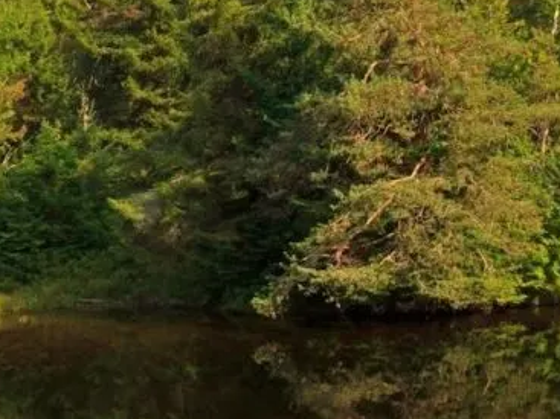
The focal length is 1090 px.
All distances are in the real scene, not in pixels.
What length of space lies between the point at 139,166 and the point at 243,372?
12113mm

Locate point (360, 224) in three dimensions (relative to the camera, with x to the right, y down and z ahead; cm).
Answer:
(209, 38, 2815)

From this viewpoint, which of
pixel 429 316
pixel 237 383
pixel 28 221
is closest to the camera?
pixel 237 383

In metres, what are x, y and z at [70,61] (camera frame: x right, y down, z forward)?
(-9.58, -6.80, 49.74)

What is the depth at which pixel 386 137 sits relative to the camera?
28.8 meters

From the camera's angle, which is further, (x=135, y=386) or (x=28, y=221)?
(x=28, y=221)

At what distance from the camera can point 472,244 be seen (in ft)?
95.0

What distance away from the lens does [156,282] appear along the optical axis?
36.3 m

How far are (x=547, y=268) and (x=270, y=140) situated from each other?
29.5 ft

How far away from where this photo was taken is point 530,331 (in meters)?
29.2

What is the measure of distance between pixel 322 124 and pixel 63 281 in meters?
12.9

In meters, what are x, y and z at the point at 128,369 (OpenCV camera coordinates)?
(-3.67, 3.89, 26.68)

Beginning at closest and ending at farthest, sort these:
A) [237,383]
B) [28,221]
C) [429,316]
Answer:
[237,383]
[429,316]
[28,221]

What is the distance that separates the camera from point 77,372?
26435 millimetres

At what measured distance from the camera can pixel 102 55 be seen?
142 feet

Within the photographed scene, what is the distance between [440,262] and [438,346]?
2111mm

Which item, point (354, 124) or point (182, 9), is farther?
point (182, 9)

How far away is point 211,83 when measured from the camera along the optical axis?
32968 millimetres

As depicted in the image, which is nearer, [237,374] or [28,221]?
[237,374]

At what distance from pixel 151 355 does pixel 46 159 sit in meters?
13.6

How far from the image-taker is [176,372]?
26.1 metres

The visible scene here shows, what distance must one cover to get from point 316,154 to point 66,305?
1148cm

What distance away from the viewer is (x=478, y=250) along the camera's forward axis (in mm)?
29177
